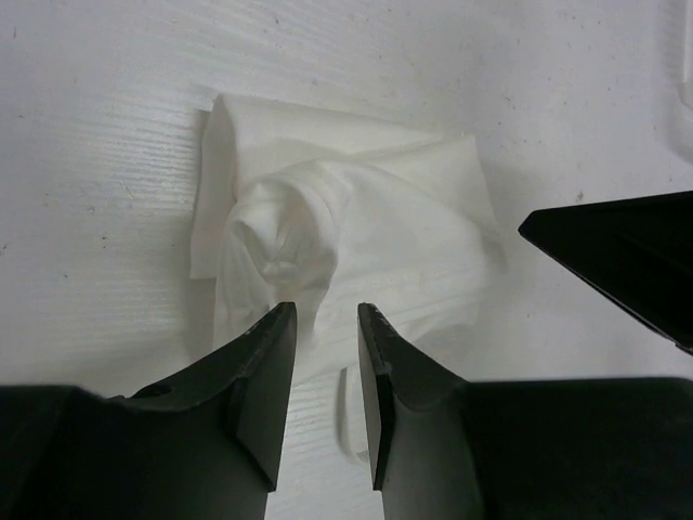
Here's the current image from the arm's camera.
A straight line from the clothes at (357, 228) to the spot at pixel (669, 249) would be 12.8 centimetres long.
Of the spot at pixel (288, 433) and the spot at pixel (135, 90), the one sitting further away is the spot at pixel (288, 433).
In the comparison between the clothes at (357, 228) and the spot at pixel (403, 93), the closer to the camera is the clothes at (357, 228).
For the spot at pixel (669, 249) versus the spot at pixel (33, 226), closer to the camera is the spot at pixel (33, 226).
